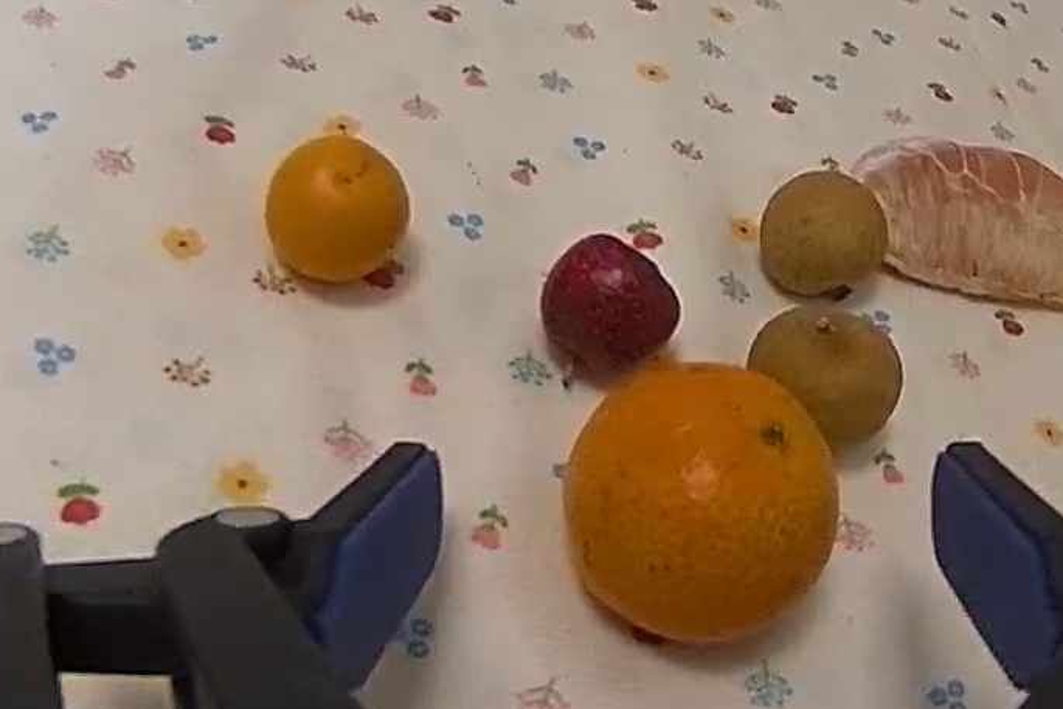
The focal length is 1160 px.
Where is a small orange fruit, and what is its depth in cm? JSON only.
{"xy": [703, 481], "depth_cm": 14.9}
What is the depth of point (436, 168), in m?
0.231
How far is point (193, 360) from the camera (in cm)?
17.5
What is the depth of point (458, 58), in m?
0.261
